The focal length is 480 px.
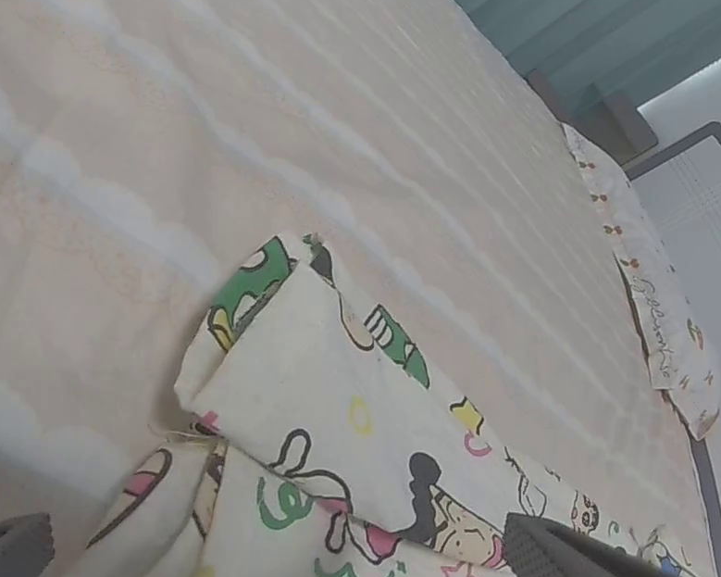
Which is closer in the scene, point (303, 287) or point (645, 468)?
point (303, 287)

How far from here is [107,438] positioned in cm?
10.5

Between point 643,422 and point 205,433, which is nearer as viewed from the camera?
point 205,433

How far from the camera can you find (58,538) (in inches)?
3.38

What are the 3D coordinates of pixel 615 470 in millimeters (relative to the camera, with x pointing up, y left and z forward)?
(-171, -249, 428)

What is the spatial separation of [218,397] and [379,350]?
0.232 feet

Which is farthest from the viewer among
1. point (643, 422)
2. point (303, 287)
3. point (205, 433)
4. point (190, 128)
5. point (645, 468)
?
point (643, 422)

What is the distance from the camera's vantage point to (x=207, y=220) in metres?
0.168

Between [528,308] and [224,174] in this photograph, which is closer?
[224,174]

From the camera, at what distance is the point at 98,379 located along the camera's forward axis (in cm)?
11.0

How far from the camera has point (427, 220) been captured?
0.311 m

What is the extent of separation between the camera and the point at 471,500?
0.175 meters

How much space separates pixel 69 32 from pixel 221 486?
17.5 centimetres

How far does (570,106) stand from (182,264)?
1923 mm

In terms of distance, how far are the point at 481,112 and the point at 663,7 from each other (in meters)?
1.357

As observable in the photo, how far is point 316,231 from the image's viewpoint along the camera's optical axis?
21.5 centimetres

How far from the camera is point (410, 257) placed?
27.3 cm

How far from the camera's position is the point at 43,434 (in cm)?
9.3

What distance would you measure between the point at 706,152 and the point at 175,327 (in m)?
1.700

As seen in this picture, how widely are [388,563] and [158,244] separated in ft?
0.425

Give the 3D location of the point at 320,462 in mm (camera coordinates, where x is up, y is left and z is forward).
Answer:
(-48, 10, 127)

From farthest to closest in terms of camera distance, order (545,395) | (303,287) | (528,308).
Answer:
(528,308) > (545,395) > (303,287)

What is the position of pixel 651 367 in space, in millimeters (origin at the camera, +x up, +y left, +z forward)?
(-134, -511, 784)
